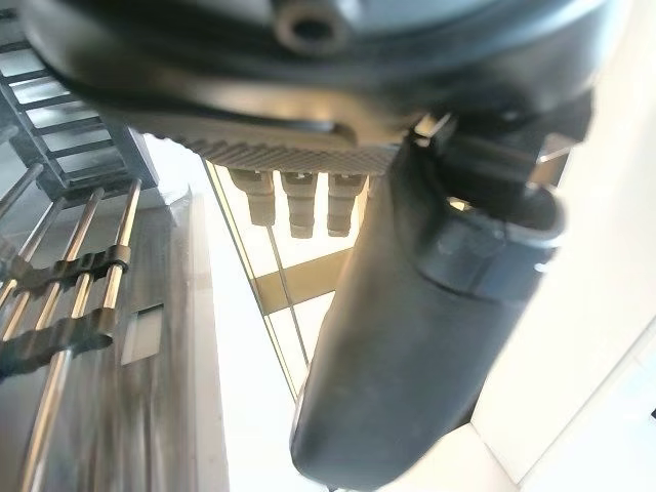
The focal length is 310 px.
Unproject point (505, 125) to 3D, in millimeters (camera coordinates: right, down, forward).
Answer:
(27, -22, 51)

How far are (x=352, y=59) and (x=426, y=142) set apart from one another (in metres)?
0.019

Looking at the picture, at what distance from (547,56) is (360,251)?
0.043 m

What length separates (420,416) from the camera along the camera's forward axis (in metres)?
0.074

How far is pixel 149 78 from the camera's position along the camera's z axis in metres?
0.047

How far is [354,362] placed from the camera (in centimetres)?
7.0

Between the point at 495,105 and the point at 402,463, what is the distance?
3.34 inches

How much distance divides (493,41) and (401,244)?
1.26 inches

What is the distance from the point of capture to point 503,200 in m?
0.054

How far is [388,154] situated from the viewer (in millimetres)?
66

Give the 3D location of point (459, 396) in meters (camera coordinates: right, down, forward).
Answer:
(0.027, 0.032, 0.072)

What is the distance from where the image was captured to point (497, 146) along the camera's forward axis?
0.052 meters

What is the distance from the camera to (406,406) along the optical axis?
7.3cm

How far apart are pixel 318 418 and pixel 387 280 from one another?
0.045 m

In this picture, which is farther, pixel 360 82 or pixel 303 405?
pixel 303 405

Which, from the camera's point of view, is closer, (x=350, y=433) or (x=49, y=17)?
(x=49, y=17)

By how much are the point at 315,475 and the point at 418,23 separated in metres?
0.106

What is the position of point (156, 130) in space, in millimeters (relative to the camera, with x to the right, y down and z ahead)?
(-35, -24, 58)

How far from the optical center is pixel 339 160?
0.075 m

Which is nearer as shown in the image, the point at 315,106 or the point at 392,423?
the point at 315,106

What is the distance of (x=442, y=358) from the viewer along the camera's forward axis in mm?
65
